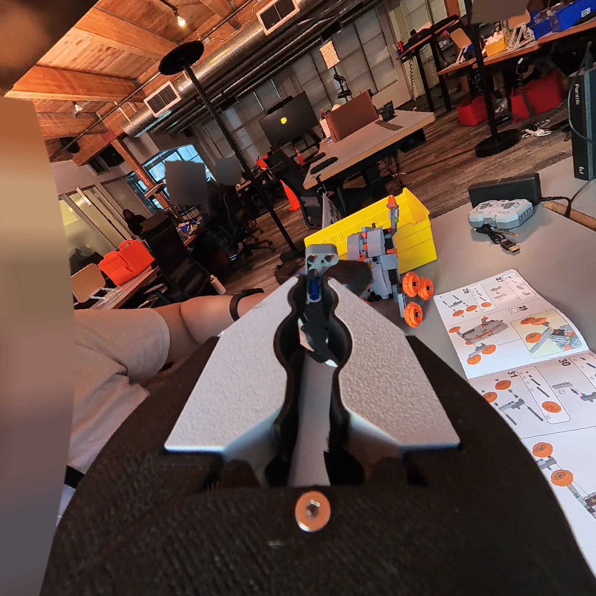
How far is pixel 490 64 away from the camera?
2759 millimetres

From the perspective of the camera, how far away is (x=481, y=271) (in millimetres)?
484

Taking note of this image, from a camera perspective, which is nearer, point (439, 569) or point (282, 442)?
point (439, 569)

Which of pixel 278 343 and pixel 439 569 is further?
pixel 278 343

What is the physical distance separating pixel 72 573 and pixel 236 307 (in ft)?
1.47

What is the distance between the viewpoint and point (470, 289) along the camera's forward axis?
0.46 metres

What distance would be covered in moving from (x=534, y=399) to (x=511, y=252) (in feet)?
0.96

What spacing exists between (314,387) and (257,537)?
0.44 meters

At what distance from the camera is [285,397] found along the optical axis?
0.07 m

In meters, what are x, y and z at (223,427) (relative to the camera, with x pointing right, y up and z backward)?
(-0.017, -0.030, -0.069)

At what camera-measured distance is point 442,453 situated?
0.198ft

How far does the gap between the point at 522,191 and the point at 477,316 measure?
12.47 inches

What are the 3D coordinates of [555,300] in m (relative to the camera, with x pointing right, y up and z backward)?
(0.336, -0.005, -0.365)

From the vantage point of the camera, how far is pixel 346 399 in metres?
0.07

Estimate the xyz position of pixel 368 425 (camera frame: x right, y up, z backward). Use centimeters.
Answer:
(1.6, -2.9, -6.6)

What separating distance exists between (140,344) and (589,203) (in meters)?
0.78

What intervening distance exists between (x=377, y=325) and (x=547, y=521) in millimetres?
60

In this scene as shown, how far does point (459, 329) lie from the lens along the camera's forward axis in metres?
0.41

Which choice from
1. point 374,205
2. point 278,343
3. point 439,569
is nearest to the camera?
point 439,569

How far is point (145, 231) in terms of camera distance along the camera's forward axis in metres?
2.42

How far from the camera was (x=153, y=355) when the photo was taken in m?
0.50

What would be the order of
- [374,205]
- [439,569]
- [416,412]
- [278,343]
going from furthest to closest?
1. [374,205]
2. [278,343]
3. [416,412]
4. [439,569]
